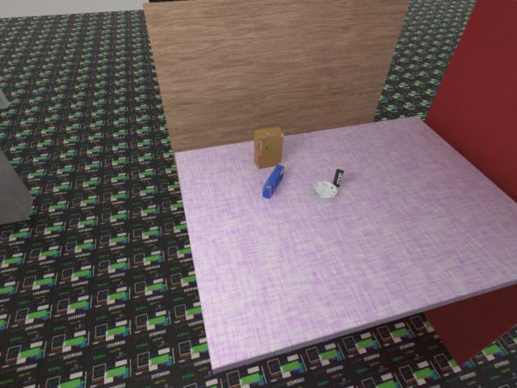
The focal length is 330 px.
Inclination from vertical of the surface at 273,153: 0°
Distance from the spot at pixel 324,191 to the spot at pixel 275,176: 14.3 centimetres
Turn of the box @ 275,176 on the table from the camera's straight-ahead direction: 23°
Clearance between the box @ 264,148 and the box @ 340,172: 16.6 centimetres
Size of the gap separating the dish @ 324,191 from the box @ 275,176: 9.2 centimetres
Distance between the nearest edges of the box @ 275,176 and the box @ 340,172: 14.2 centimetres
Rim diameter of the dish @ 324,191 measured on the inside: 6.4 centimetres
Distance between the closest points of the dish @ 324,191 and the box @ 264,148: 12.8 centimetres
